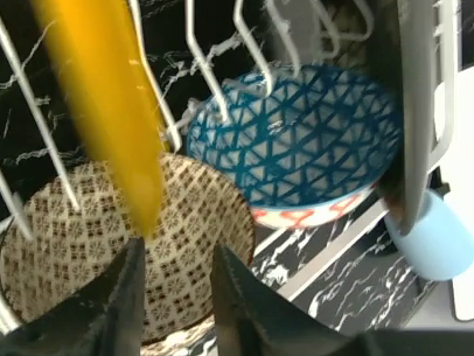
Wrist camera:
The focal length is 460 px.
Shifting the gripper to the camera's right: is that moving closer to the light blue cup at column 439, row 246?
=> Yes.
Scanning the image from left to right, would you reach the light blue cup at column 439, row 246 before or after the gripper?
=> After.
